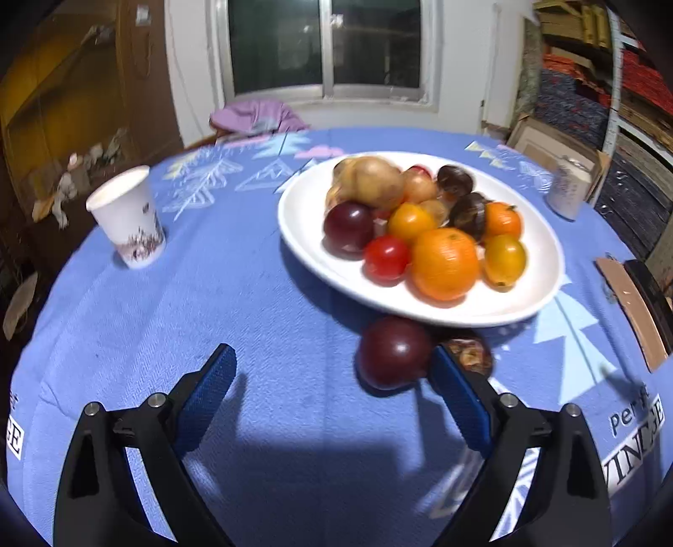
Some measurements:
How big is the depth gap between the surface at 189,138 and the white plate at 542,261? around 92.0 cm
